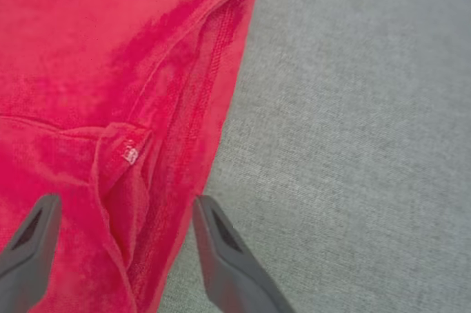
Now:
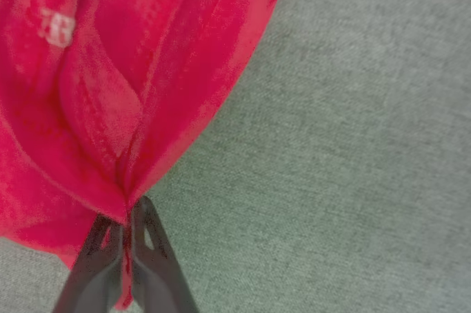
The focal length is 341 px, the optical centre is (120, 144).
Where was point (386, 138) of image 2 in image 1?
out of view
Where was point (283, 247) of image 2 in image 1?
out of view
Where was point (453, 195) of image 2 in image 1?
out of view
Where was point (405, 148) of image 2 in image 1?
out of view
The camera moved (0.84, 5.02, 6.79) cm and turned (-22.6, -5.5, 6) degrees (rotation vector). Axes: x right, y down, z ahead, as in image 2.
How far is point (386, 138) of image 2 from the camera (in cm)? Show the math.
Same point in image 1: out of view, so can't triangulate
Estimated depth ~ 10.9 cm
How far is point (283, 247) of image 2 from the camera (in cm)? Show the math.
Same point in image 1: out of view, so can't triangulate
Estimated depth ~ 11.9 cm
